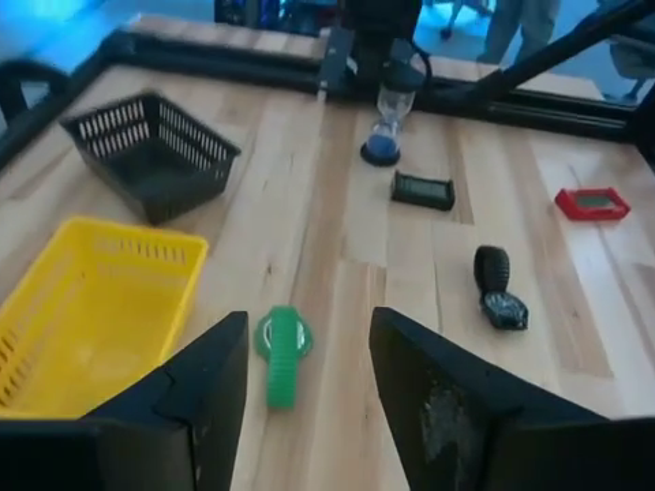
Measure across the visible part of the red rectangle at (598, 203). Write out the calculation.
Actual size ≈ 6.9 cm
Edge pixels: (559, 205), (627, 203)
Apparent size = √((627 - 559)² + (205 - 203)²) = 68 px
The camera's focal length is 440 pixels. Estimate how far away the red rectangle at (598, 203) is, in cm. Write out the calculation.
Depth = focal length · actual size / apparent size = 440 · 6.9 / 68 = 44.6 cm
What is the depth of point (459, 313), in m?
0.369
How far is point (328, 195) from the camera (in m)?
0.463
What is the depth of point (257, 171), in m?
0.484
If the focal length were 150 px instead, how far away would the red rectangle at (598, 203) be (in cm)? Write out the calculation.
Depth = focal length · actual size / apparent size = 150 · 6.9 / 68 = 15.2 cm
